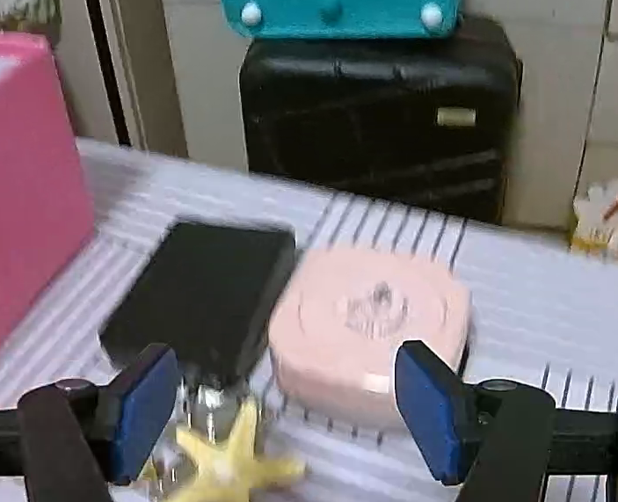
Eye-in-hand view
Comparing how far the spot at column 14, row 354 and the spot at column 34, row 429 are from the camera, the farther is the spot at column 14, row 354.
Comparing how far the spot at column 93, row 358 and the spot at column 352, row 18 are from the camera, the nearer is the spot at column 93, row 358.
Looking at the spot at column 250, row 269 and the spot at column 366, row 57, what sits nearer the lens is the spot at column 250, row 269.
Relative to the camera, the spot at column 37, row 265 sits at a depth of 30 centimeters.
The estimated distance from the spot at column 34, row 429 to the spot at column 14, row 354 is 22 centimeters.
